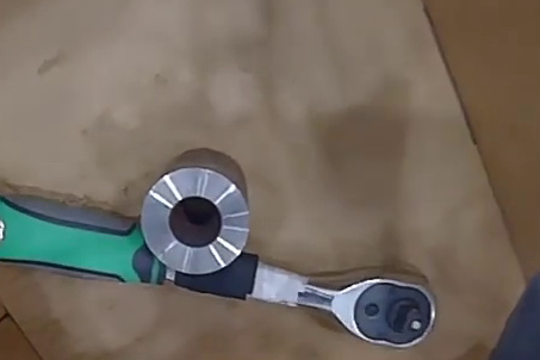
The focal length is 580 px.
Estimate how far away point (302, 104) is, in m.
0.235
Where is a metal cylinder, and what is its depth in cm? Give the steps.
Location: (198, 205)
Endpoints: (142, 211), (248, 211)
Size in pixels = 248 − 142 = 106 px
Real size ≈ 3.9 cm
Distance = focal length × real size ÷ size in pixels = 580 × 3.9 ÷ 106 = 21.3 cm
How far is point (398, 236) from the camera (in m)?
0.253
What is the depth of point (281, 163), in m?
0.244
